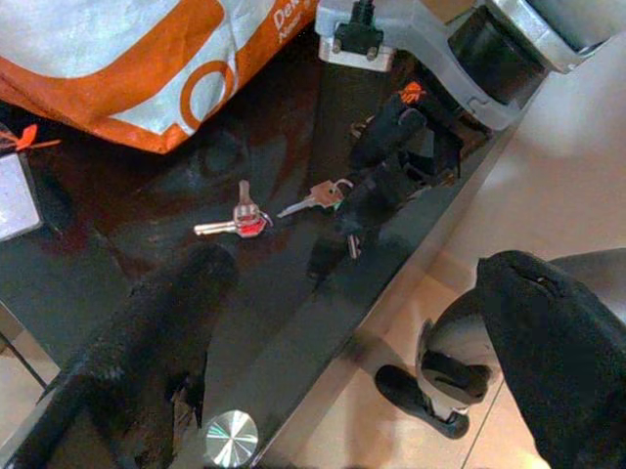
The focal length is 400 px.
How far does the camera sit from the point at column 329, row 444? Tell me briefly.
The point at column 329, row 444 sits 704 mm from the camera.
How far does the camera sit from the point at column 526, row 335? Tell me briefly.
The point at column 526, row 335 sits 82 mm from the camera.
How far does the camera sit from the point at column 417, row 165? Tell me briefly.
The point at column 417, row 165 sits 195 mm from the camera.
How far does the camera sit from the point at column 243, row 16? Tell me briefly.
The point at column 243, row 16 sits 288 mm from the camera.
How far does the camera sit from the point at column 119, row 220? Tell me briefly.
The point at column 119, row 220 sits 268 mm from the camera.
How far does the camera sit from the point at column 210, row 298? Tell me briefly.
The point at column 210, row 298 sits 86 mm from the camera.
